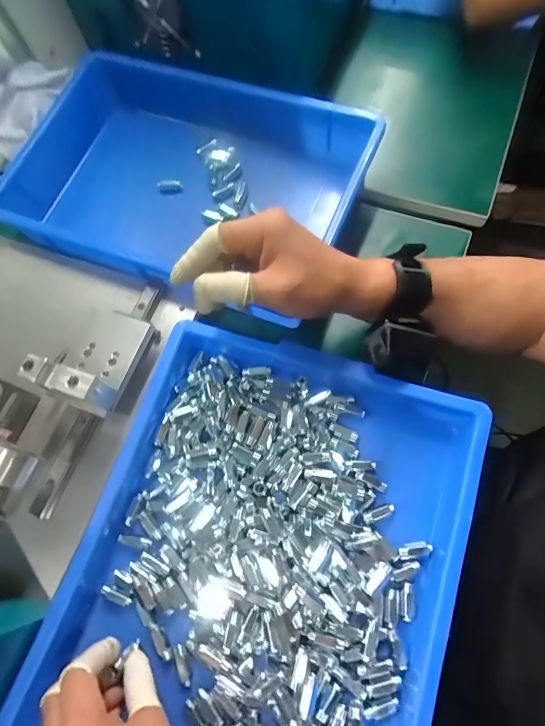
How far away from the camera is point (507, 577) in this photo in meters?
0.337

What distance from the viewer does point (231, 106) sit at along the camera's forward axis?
18.78 inches

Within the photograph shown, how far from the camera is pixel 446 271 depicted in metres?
0.352

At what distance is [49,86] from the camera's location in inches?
20.02

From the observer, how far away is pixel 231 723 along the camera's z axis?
0.301m

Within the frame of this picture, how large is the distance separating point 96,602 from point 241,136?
0.515m

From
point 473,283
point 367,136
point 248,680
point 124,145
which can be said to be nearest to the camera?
point 248,680

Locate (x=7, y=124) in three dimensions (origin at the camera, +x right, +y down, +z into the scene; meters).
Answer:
(-0.303, -0.272, 0.490)

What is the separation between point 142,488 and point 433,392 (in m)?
0.270

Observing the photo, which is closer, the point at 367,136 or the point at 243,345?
the point at 243,345

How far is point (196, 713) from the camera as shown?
0.304 metres

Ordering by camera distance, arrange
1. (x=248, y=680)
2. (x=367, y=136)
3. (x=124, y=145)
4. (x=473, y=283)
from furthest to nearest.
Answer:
(x=124, y=145) → (x=367, y=136) → (x=473, y=283) → (x=248, y=680)

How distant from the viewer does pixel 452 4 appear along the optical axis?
1.719ft

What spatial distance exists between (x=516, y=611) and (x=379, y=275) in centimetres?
28.3

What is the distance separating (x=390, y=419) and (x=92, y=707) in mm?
307

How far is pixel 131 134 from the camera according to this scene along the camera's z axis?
0.540 m

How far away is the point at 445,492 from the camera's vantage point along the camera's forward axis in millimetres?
351

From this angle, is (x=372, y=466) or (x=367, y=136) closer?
(x=372, y=466)

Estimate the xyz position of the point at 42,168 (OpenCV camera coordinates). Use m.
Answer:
(-0.261, -0.220, 0.483)

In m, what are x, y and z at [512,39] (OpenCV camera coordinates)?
(0.286, -0.384, 0.500)

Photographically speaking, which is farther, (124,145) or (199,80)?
(124,145)

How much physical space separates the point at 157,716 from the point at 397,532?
0.221 metres

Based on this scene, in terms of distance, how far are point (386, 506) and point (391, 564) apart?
45mm
